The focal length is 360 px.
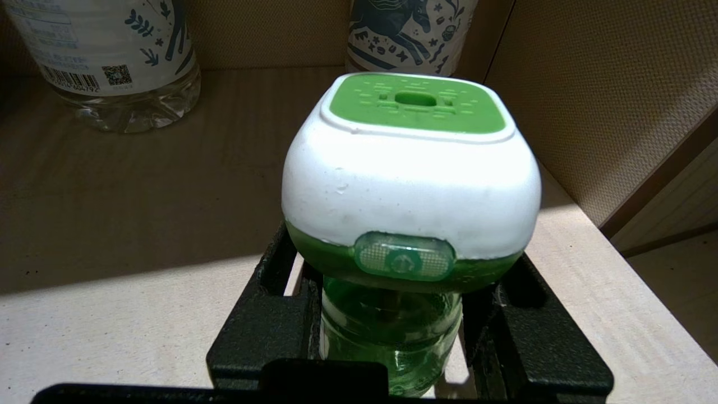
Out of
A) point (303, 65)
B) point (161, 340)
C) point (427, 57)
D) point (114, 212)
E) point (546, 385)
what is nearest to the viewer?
point (546, 385)

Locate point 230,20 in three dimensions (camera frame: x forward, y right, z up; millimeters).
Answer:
(210, -76, 107)

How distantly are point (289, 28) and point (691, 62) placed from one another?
0.640 ft

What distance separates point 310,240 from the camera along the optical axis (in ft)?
0.234

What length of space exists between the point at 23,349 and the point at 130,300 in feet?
0.101

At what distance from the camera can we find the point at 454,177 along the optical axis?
0.063 metres

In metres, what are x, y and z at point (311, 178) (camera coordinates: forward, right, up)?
(0.067, -0.009, 0.005)

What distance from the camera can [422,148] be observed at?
0.066 metres

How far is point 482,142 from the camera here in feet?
0.221

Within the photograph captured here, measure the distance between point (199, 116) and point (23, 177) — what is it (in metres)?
0.084

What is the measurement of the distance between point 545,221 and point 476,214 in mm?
130

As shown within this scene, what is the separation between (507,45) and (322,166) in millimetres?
206

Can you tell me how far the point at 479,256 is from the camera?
67 millimetres

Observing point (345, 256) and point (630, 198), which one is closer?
point (345, 256)

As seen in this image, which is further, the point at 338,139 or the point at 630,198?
the point at 630,198

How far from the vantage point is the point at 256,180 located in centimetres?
17.3

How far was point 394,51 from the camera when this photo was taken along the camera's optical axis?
194 millimetres

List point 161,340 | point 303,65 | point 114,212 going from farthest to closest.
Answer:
1. point 303,65
2. point 114,212
3. point 161,340

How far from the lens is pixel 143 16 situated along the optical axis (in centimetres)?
15.3

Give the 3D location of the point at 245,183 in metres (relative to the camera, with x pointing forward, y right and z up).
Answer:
(0.172, -0.054, 0.009)

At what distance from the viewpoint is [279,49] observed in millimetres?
231

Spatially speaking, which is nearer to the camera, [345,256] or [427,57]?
[345,256]

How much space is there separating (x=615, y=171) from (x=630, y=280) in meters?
0.048
